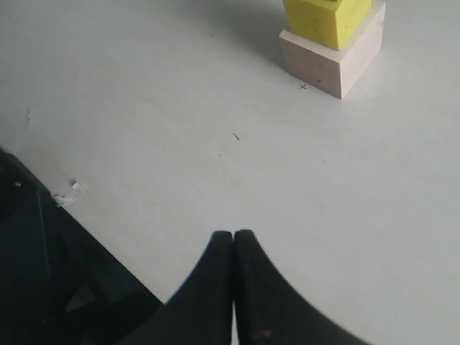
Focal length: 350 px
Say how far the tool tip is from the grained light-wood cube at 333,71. 12.6 inches
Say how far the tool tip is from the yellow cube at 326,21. 11.4 inches
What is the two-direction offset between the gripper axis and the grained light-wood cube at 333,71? 4.6 inches right, 1.1 inches up
